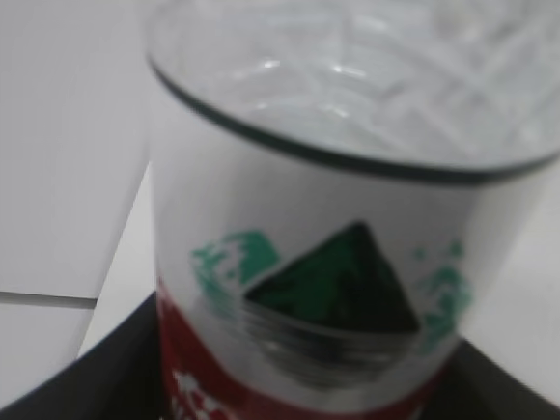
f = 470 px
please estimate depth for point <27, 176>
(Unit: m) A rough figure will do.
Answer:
0.28 meters
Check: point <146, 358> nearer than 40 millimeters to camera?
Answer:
No
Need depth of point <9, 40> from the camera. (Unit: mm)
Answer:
259 millimeters
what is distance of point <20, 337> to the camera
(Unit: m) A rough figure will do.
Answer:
0.31 meters
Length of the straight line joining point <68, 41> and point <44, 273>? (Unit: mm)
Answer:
144 millimeters
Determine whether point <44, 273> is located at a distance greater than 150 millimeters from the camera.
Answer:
Yes
